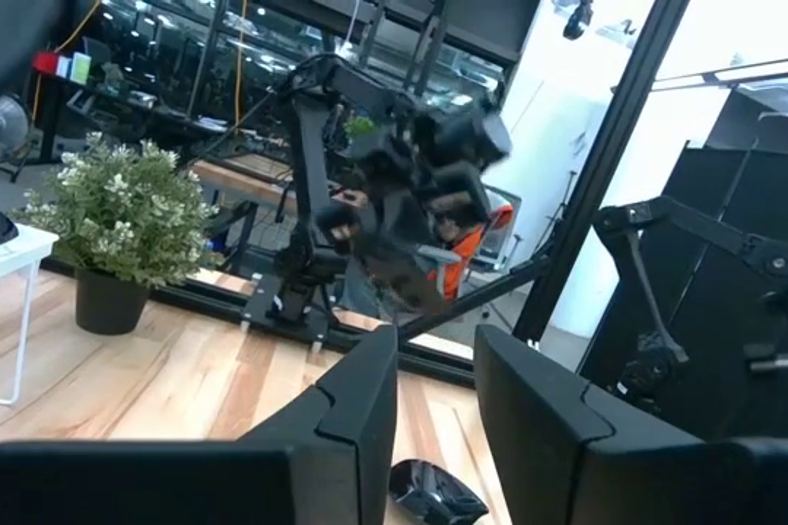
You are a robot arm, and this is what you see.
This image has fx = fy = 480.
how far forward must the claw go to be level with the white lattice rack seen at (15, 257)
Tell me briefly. 0.212m from the fingertips.
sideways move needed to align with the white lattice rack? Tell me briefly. For the white lattice rack: 0.277m left.
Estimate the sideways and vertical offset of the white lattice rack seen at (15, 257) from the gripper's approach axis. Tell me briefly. Move the gripper 0.277m left and 0.049m down.
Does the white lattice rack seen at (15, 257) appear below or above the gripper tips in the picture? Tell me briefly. In the picture, the white lattice rack seen at (15, 257) is above the gripper tips.
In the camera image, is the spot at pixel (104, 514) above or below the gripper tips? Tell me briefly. The spot at pixel (104, 514) appears below the gripper tips in the camera image.
